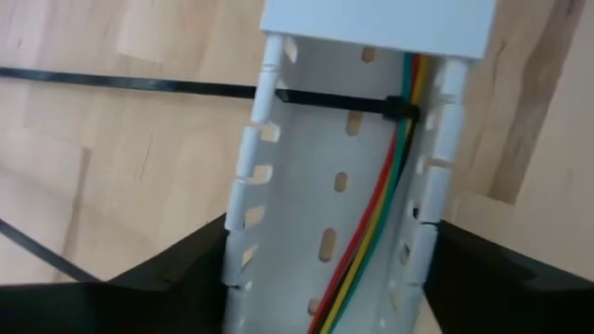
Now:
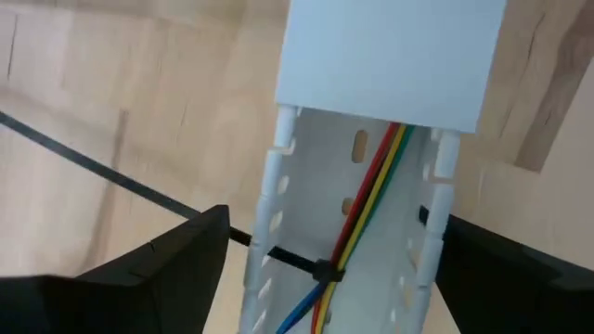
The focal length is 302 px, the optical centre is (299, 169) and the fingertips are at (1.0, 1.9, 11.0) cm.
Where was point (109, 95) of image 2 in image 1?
[72, 130]
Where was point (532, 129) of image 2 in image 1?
[503, 159]
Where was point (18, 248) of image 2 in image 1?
out of view
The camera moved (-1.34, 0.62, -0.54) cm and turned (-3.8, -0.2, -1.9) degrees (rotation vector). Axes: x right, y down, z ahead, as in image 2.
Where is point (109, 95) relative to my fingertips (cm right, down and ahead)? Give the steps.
Match in image 1: (72, 130)
Lens distortion: small
Without the rotation = (72, 130) rotated by (3.8, 0.2, 1.9) degrees = (73, 102)
Parallax in x = 73 - 109 = -36 px
Pixels from centre = 73 - 299 = -226 px
Depth = (focal length * move right - pixels from centre * move ahead) / parallax = (302 * (-1.34) - (-226) * (-0.54)) / (-36) = (-404.68 - 122.04) / (-36) = -526.72 / (-36) = 14.6 cm
Right of the camera: about -9.3 cm
Down from the camera: about -3.7 cm
From the fingertips = (right, down, depth) - fingertips = (-9.3, -3.7, 14.6) - (1.0, 1.9, 11.0) = (-10.3, -5.6, 3.6) cm
Would the fingertips close on that exact spot? no
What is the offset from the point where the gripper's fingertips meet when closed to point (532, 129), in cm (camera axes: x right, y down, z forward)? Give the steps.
Match in image 1: (503, 159)
Lens distortion: small
Without the rotation = (503, 159) rotated by (3.8, 0.2, 1.9) degrees = (506, 146)
Parallax in x = 506 - 532 = -26 px
Pixels from centre = 506 - 299 = 207 px
Depth = (focal length * move right - pixels from centre * move ahead) / parallax = (302 * (-1.34) - 207 * (-0.54)) / (-26) = (-404.68 - (-111.78)) / (-26) = -292.9 / (-26) = 11.3 cm
Right of the camera = (x - centre x) * depth / focal length = (532 - 299) * 11.3 / 302 = 8.7 cm
Down from the camera = (y - centre y) * depth / focal length = (129 - 169) * 11.3 / 302 = -1.5 cm
From the fingertips = (right, down, depth) - fingertips = (8.7, -1.5, 11.3) - (1.0, 1.9, 11.0) = (7.7, -3.4, 0.3) cm
Would the fingertips close on that exact spot? no
